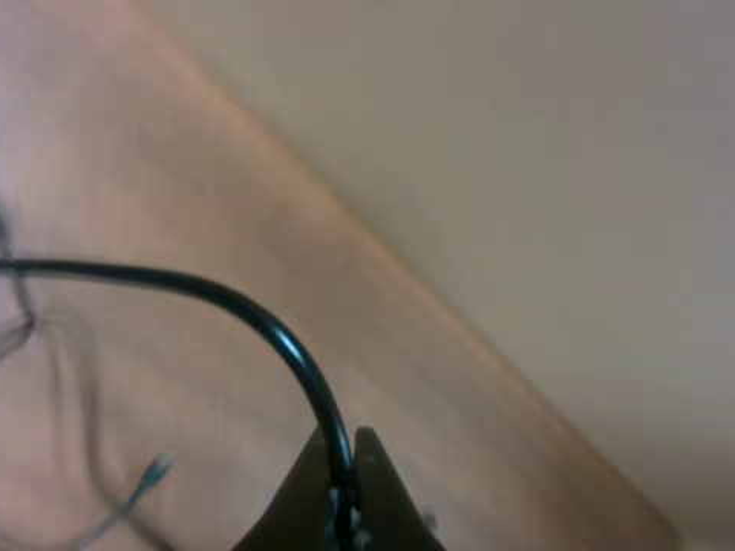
Depth to point (303, 259), please. Reply in plain English.

Its depth is about 46.0 cm.

Depth to point (486, 40), please. Reply in plain English.

Its depth is about 33.4 cm.

Depth to point (322, 88), please. Reply in plain English.

Its depth is about 41.2 cm.

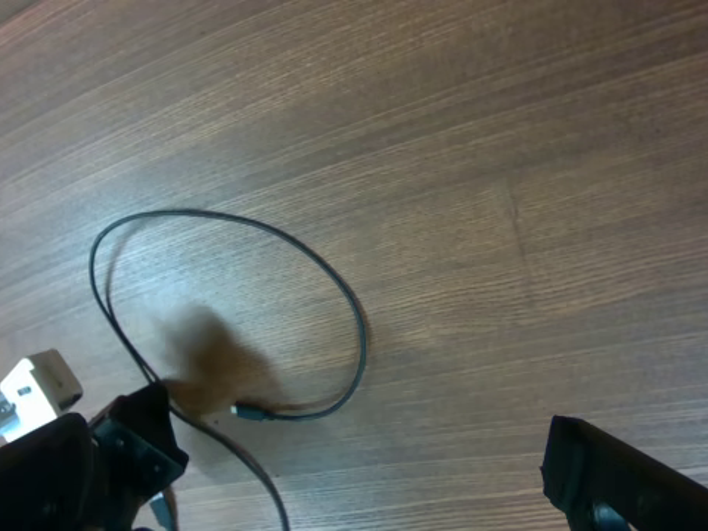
Depth to point (403, 310), please. Reply in plain English.

Its depth is about 36.3 cm.

Depth to point (67, 344), please. Reply in plain English.

Its depth is about 43.7 cm.

Depth to point (655, 151), please. Reply in plain English.

Its depth is about 31.9 cm.

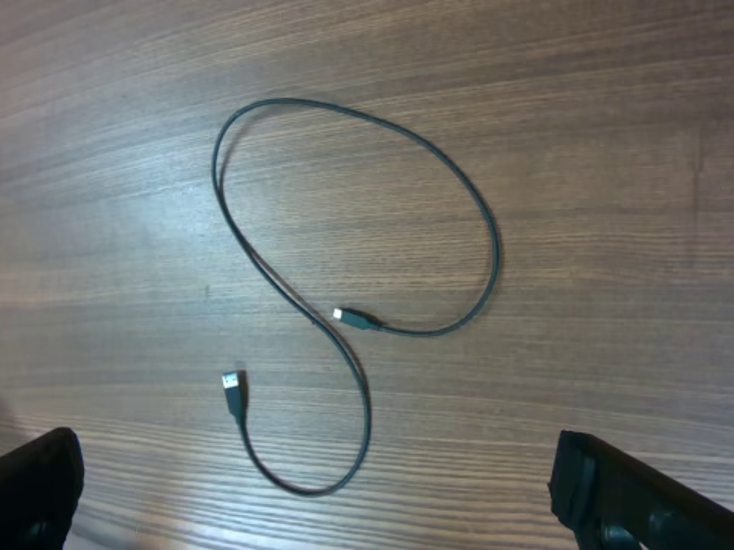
Depth to point (75, 214), please. Reply in plain English.

Its depth is about 47.8 cm.

Depth to point (383, 116), please. Reply in plain English.

Its depth is about 39.3 cm.

Depth to point (707, 217), please. Reply in plain English.

Its depth is about 34.4 cm.

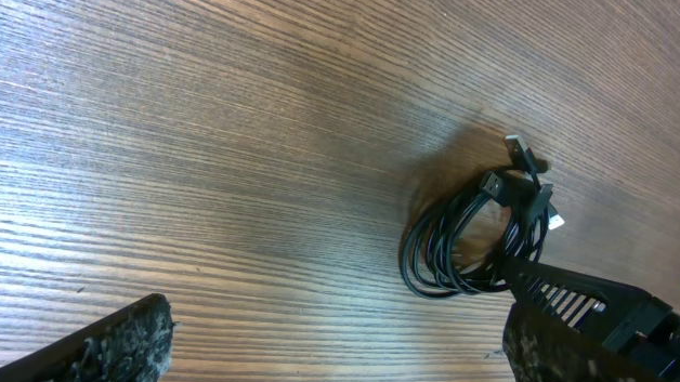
Depth to point (640, 26), please. Reply in plain English.

Its depth is about 24.3 cm.

Depth to point (561, 175), please. Reply in plain English.

Its depth is about 28.3 cm.

Depth to point (413, 328), please. Reply in plain English.

Its depth is about 30.5 cm.

